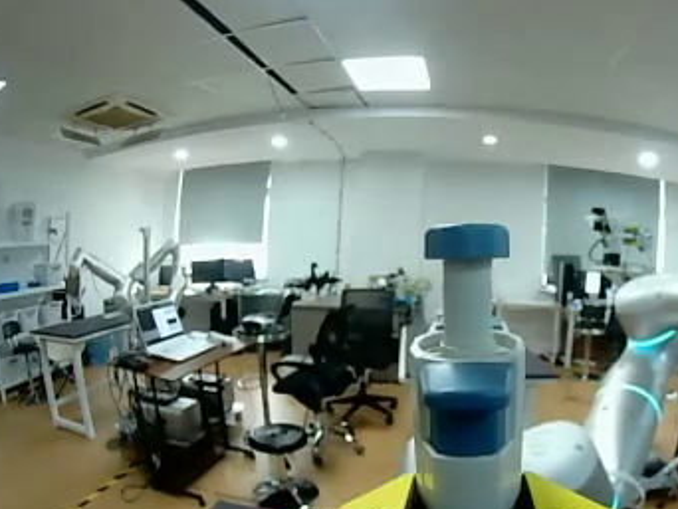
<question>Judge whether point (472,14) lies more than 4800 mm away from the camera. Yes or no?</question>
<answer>no</answer>
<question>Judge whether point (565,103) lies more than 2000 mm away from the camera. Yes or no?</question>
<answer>yes</answer>
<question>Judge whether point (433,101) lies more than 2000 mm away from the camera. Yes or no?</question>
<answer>yes</answer>
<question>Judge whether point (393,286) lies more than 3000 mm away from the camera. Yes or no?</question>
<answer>yes</answer>
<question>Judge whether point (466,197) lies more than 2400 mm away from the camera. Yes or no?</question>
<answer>yes</answer>
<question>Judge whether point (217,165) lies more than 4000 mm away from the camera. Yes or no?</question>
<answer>yes</answer>
